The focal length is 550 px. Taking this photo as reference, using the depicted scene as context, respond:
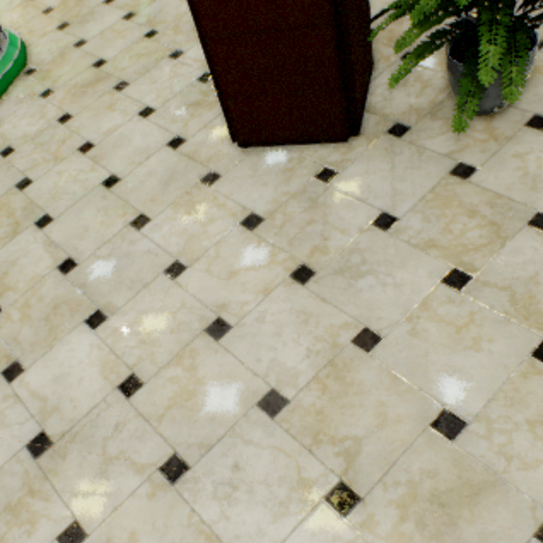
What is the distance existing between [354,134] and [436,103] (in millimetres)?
444

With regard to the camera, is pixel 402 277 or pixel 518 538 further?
pixel 402 277

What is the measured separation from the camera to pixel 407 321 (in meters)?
2.16

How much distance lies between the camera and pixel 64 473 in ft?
6.65

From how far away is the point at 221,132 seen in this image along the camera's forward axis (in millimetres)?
3221

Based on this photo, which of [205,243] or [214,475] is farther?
[205,243]

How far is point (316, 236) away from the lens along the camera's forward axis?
255 centimetres

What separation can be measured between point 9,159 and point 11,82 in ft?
3.25

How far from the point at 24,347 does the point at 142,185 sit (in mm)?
1109

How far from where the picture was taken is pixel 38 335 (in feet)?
8.27

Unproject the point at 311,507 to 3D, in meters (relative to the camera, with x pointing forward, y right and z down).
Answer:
(1.77, 0.13, 0.80)

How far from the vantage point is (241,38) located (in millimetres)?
2589

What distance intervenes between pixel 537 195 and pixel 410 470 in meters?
1.33

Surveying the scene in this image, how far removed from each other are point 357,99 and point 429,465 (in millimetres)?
1800

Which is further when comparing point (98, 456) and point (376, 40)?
point (376, 40)

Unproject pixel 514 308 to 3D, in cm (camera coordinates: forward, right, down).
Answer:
(211, 90, 15)

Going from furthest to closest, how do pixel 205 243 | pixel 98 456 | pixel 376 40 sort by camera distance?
pixel 376 40
pixel 205 243
pixel 98 456

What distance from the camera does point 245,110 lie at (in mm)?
2886

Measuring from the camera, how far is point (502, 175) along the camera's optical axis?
2547mm

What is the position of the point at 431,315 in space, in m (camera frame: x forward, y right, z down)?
(2.16, 0.61, 0.18)

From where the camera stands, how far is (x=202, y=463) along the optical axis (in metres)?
1.94

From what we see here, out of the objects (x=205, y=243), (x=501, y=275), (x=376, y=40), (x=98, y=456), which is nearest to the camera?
(x=98, y=456)

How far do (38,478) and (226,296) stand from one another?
1.08 m
